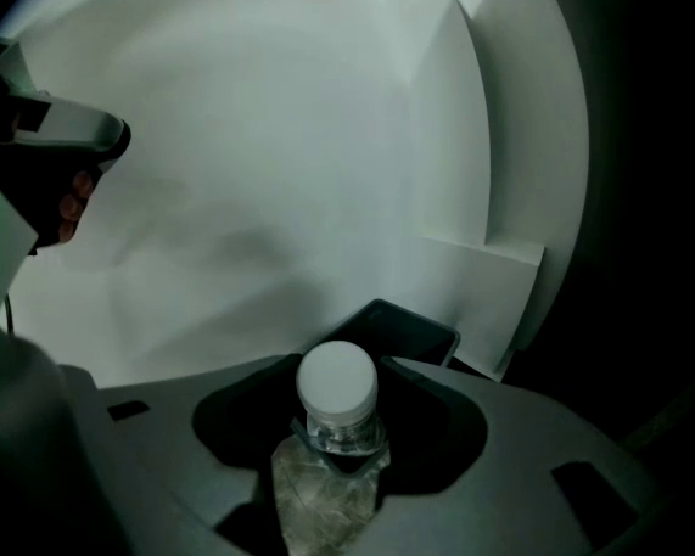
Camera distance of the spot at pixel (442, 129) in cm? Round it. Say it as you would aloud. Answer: Twenty-five centimetres
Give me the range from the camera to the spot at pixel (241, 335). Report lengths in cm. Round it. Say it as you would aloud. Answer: Twenty-five centimetres
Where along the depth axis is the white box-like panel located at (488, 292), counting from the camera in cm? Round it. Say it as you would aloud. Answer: Thirty centimetres
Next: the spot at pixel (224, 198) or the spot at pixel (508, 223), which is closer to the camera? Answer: The spot at pixel (224, 198)
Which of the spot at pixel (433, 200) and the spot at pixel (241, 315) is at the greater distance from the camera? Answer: The spot at pixel (433, 200)
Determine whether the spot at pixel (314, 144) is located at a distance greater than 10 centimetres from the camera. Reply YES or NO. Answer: YES
